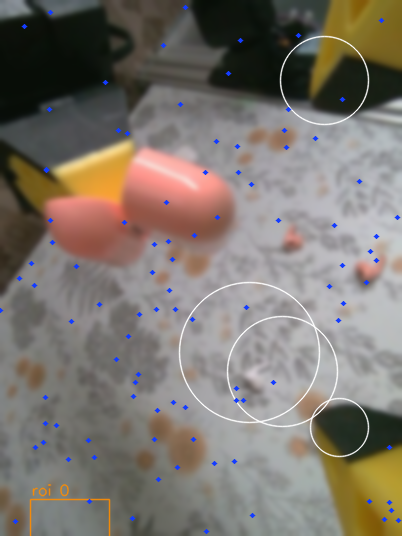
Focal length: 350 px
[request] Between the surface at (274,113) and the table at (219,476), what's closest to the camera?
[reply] the table at (219,476)
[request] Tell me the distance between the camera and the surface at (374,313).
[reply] 0.334 m
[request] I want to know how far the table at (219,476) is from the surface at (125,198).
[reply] 0.342 m
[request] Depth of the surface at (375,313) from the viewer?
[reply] 0.334 m
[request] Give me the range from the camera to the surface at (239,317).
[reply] 0.402 m
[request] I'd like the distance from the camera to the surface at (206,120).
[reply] 0.561 m
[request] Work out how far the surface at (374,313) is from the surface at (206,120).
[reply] 0.394 m
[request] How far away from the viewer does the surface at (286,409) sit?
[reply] 0.341 m
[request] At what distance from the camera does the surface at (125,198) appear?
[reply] 0.092 m
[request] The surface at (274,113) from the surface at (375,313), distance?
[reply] 0.316 m
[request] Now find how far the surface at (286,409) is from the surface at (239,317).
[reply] 0.109 m
